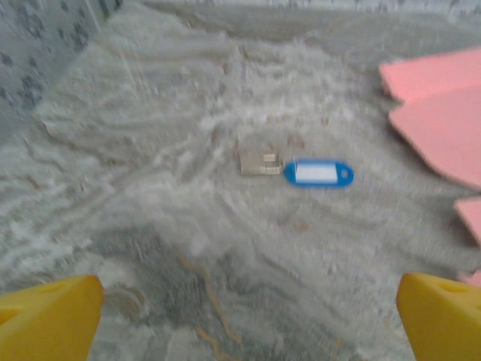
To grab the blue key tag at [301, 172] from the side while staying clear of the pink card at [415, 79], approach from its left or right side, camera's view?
Left
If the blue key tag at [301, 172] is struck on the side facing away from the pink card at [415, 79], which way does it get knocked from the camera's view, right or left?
Right
